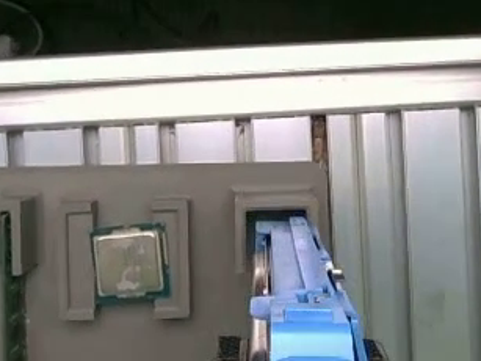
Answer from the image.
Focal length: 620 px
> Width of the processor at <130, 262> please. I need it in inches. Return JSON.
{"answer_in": 1.4}
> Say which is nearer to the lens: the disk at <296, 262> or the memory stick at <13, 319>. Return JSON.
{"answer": "disk"}
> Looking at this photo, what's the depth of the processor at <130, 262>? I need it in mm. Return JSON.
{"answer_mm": 304}
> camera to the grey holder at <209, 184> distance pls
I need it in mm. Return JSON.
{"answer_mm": 318}
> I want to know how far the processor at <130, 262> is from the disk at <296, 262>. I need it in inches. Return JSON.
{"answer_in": 5.6}
